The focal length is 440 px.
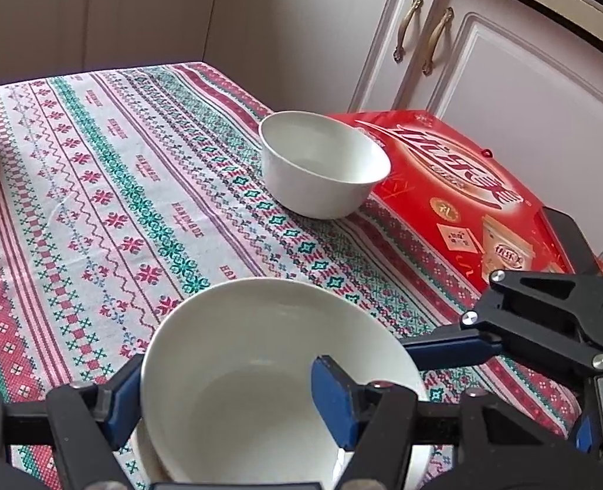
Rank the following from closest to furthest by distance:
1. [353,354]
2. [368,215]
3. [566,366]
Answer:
[566,366] → [353,354] → [368,215]

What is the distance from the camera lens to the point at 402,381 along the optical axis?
16.8cm

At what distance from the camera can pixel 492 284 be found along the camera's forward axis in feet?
0.626

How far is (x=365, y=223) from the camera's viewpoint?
1.223 feet

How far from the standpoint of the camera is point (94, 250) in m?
0.264

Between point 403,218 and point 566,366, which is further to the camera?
point 403,218

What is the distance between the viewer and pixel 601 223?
0.625 m

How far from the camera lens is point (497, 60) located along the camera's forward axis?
0.667 m

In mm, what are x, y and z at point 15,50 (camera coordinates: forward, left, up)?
(774, 636, 461)

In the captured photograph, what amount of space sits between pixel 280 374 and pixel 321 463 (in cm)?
4.0

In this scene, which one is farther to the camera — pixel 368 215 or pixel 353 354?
pixel 368 215

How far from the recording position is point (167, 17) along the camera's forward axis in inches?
40.10

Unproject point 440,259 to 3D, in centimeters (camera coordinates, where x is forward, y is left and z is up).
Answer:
(37.0, -12.3, -1.1)

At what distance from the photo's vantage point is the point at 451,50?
0.720 metres

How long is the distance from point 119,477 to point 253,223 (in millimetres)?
277

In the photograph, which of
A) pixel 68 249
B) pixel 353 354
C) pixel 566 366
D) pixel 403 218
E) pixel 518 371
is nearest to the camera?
pixel 566 366

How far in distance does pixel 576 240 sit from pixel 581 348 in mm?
482

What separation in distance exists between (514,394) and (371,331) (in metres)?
0.188

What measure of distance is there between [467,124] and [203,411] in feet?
2.467

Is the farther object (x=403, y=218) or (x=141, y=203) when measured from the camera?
(x=403, y=218)

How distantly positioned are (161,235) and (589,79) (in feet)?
2.254

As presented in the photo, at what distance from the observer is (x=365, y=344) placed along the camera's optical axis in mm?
175

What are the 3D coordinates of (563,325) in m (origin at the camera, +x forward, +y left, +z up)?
(0.160, -0.113, -0.033)
